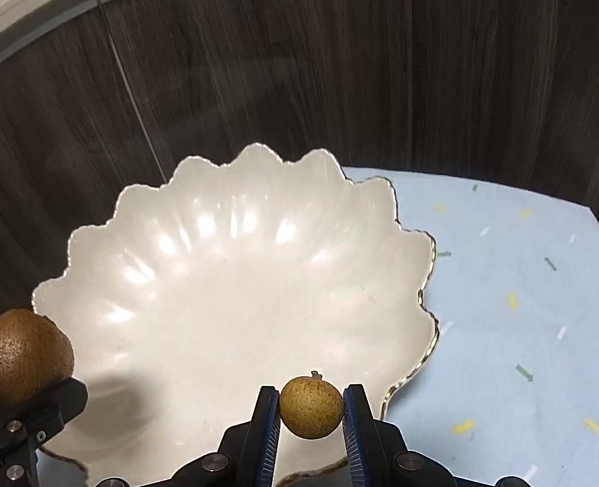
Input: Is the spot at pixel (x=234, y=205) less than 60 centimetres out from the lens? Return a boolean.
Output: true
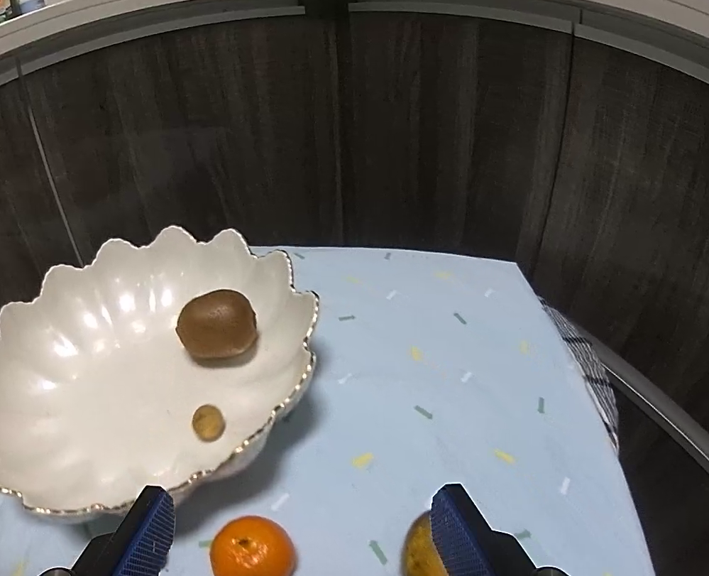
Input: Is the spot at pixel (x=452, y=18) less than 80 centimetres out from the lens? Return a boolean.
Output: true
